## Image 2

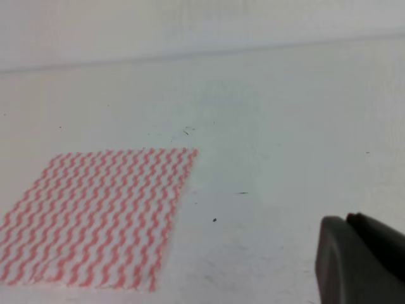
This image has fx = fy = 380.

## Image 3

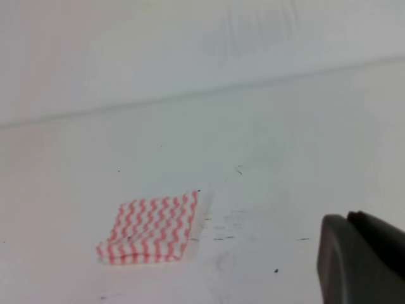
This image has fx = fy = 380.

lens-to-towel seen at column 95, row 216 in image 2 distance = 390 millimetres
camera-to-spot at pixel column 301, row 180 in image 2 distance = 393 millimetres
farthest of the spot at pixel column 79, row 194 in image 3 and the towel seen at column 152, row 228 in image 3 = the spot at pixel column 79, row 194 in image 3
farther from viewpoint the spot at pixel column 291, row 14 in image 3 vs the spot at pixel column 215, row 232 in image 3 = the spot at pixel column 291, row 14 in image 3
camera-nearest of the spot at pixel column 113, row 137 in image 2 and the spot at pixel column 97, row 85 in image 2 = the spot at pixel column 113, row 137 in image 2
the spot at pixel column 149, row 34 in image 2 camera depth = 752 millimetres
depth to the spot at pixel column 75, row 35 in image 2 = 767 millimetres
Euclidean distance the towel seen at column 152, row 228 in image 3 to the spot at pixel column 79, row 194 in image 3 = 176 millimetres
